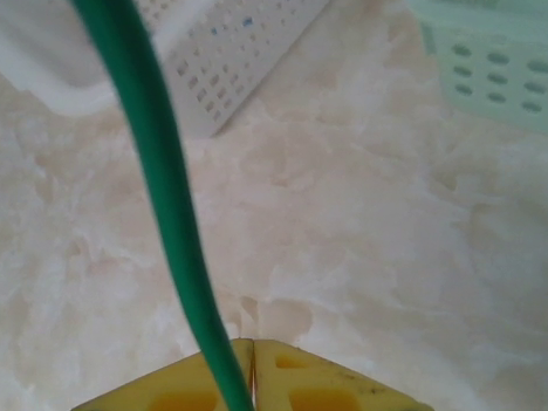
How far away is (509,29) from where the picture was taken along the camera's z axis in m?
0.155

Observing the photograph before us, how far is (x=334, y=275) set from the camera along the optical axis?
9.06 inches

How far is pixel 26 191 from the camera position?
0.336 metres

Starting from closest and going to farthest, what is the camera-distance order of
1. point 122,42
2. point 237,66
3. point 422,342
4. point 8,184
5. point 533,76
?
1. point 122,42
2. point 533,76
3. point 422,342
4. point 237,66
5. point 8,184

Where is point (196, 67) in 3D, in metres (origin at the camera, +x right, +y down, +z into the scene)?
(-0.038, -0.067, 0.221)

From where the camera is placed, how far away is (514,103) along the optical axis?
20.7cm

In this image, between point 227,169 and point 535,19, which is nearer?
point 535,19

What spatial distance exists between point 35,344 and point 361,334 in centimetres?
19.8

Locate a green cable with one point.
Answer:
[152, 137]

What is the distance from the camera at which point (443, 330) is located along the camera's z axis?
0.670ft

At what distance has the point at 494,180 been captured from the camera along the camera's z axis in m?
0.220

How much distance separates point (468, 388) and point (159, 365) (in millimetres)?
149

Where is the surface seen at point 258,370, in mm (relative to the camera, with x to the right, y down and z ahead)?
(-3, 27, 77)

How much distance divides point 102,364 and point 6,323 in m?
0.087

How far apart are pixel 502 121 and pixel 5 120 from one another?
378 mm

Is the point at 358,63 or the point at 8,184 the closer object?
the point at 358,63

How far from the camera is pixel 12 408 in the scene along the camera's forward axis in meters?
0.266

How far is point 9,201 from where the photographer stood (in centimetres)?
33.8
